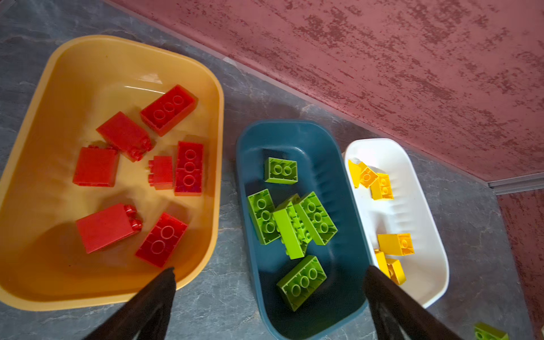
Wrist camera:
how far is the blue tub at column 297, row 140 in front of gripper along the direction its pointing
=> About 9.6 inches, forward only.
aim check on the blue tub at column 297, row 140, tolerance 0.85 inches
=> no
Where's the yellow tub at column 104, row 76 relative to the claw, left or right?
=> left
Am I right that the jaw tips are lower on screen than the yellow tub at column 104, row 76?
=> Yes.
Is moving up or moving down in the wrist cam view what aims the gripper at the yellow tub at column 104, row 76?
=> Up from the camera's view.
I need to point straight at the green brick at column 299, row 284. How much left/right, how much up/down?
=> The move is 1.6 inches to the right and 6.1 inches down.
